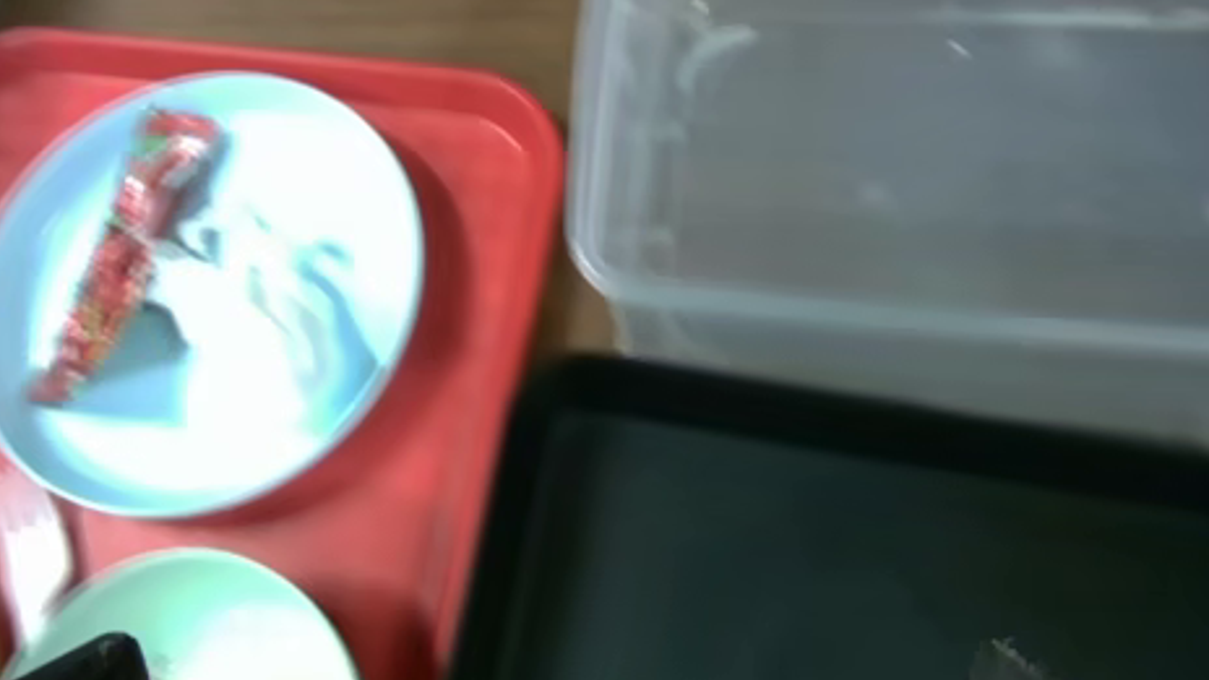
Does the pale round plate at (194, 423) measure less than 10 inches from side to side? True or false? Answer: true
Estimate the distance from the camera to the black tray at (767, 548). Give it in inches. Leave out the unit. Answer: 11.3
